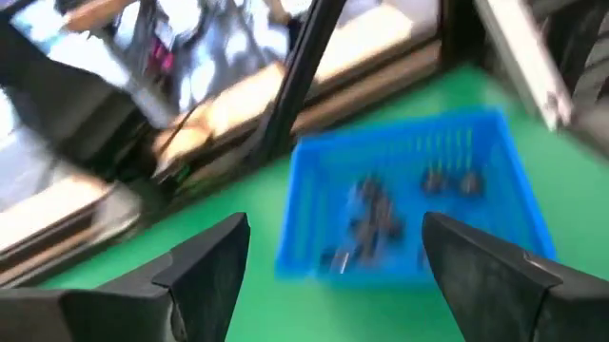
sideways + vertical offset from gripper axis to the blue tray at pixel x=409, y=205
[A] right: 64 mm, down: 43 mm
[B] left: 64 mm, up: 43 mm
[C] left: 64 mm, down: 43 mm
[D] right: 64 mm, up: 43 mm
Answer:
A
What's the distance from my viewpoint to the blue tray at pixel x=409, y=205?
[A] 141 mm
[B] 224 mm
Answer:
B
